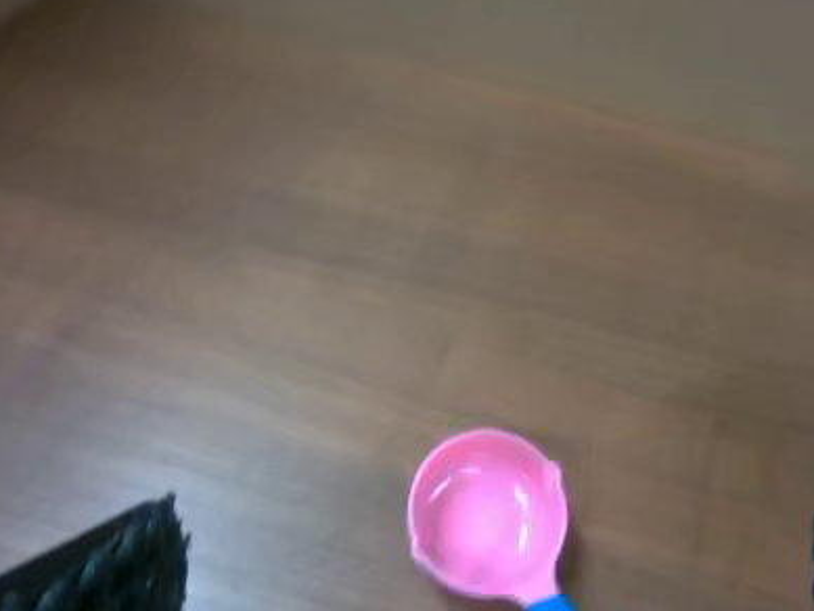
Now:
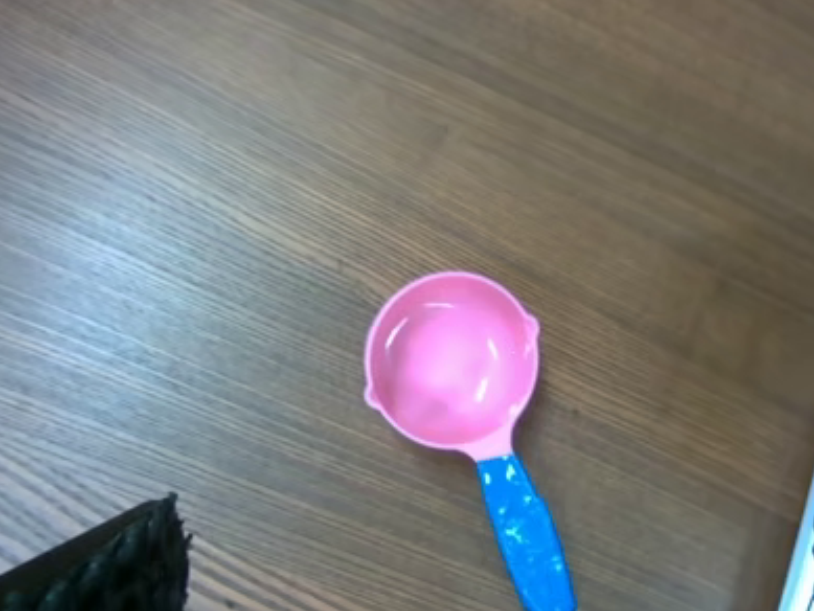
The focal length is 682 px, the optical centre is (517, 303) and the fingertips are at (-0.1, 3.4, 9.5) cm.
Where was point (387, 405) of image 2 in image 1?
[433, 560]
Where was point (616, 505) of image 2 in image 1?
out of view
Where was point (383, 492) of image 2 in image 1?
out of view
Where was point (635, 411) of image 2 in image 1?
[671, 552]
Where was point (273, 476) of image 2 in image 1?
out of view
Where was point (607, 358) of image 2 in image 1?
[633, 506]
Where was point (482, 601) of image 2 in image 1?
out of view
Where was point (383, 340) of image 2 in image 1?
[424, 496]
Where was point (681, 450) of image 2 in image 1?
[725, 584]
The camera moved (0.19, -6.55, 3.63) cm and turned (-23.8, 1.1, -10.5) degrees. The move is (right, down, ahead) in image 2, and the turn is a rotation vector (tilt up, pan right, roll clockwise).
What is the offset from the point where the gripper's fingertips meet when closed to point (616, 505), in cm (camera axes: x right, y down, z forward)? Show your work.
In image 1: out of view, so can't triangulate
Depth by eye ~ 31.9 cm
Right of the camera = (x - centre x) * depth / focal length = (616 - 517) * 31.9 / 682 = 4.6 cm
Down from the camera = (y - centre y) * depth / focal length = (505 - 303) * 31.9 / 682 = 9.4 cm
From the fingertips = (right, down, depth) - fingertips = (4.6, 9.4, 31.9) - (-0.1, 3.4, 9.5) = (4.7, 6.0, 22.4) cm
Between the fingers? no
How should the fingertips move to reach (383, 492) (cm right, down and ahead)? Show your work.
In image 1: out of view, so can't triangulate
Depth by eye ~ 29.7 cm
Right of the camera = (x - centre x) * depth / focal length = (383 - 517) * 29.7 / 682 = -5.8 cm
Down from the camera = (y - centre y) * depth / focal length = (492 - 303) * 29.7 / 682 = 8.2 cm
From the fingertips = (right, down, depth) - fingertips = (-5.8, 8.2, 29.7) - (-0.1, 3.4, 9.5) = (-5.7, 4.8, 20.2) cm
Between the fingers? no
